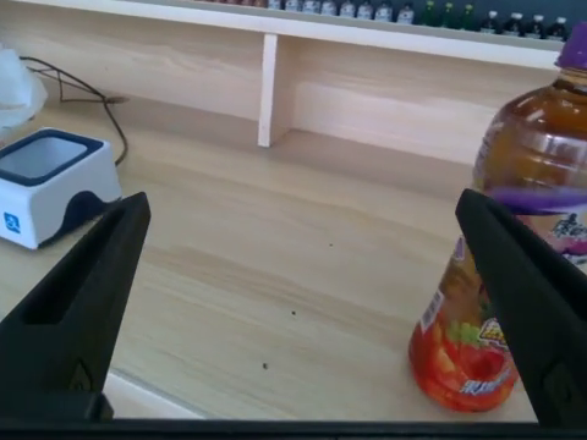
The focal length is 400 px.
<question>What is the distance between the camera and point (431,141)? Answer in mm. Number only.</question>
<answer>584</answer>
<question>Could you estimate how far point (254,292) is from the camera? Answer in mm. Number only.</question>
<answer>332</answer>
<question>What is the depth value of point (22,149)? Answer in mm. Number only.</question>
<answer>381</answer>
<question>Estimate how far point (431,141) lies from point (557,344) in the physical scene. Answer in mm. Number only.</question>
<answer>543</answer>
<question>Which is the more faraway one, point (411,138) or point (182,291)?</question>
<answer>point (411,138)</answer>
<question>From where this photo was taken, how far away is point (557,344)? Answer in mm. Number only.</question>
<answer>80</answer>
